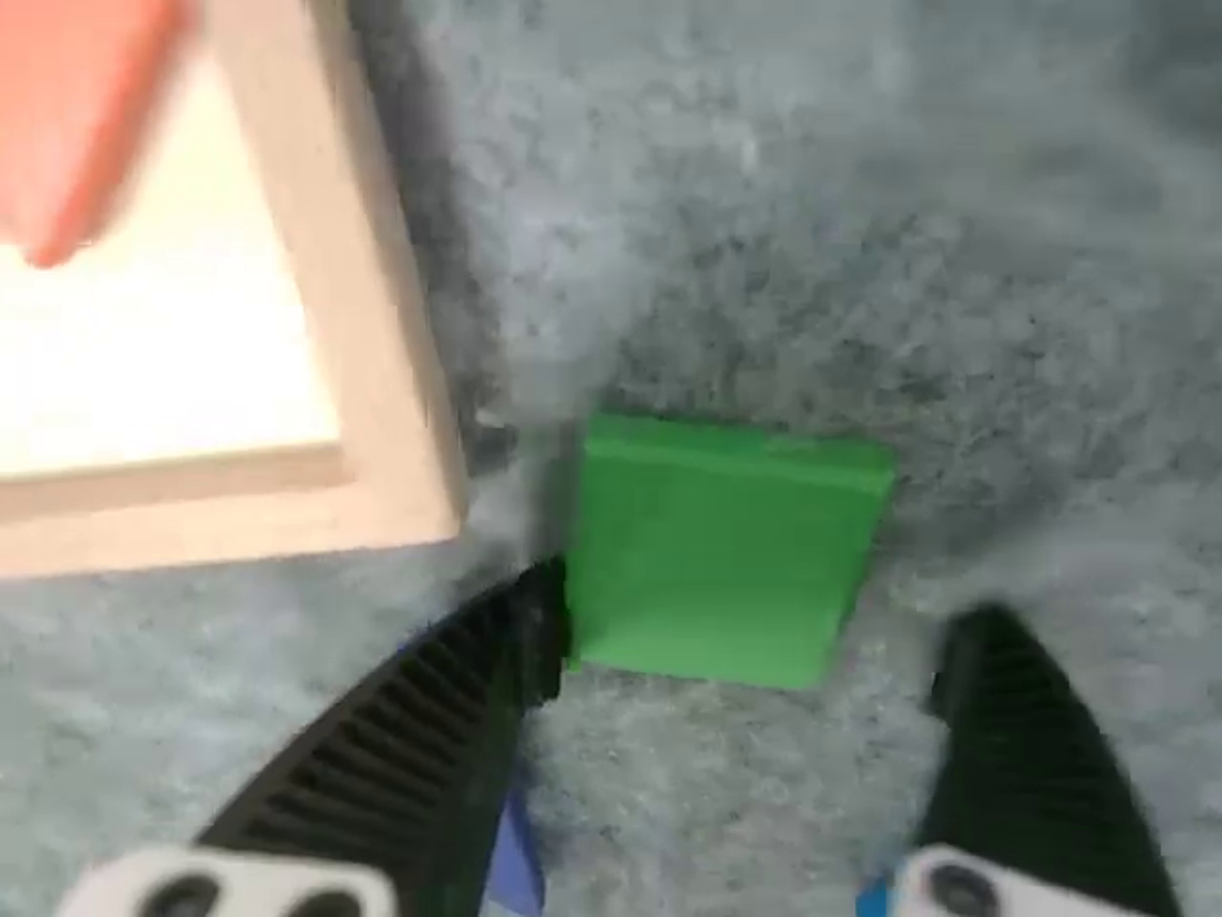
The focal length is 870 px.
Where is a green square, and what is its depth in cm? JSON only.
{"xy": [718, 553], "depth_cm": 10.2}
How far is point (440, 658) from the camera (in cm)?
10.1
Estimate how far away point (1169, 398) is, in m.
0.10
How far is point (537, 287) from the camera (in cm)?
9.4
